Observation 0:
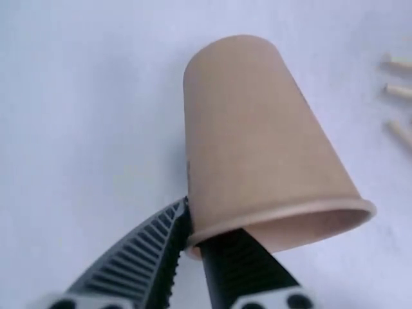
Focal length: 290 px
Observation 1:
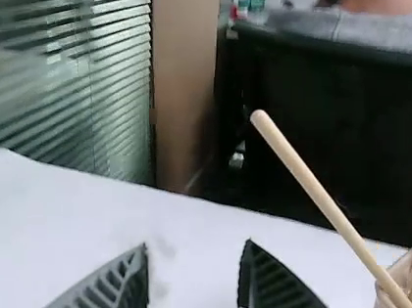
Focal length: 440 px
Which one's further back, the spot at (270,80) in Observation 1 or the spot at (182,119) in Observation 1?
spot at (182,119) in Observation 1
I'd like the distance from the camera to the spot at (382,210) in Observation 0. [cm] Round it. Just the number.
18
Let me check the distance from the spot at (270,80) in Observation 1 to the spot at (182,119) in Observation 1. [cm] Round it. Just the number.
45
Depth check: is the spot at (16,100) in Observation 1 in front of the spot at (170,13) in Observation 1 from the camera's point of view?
yes
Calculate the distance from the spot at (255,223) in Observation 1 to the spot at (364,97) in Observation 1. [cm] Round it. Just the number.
28
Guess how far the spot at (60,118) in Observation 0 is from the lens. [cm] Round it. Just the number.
27
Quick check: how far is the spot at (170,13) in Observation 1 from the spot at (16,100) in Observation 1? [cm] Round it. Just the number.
47
